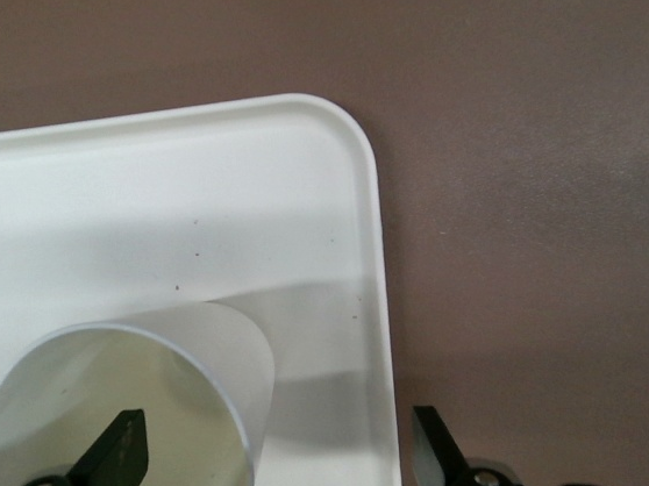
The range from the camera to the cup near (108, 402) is 6.5 inches.
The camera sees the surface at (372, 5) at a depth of 7.3 inches.
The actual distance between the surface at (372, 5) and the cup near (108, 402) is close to 7.4 inches.
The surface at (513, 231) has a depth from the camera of 7.3 inches.
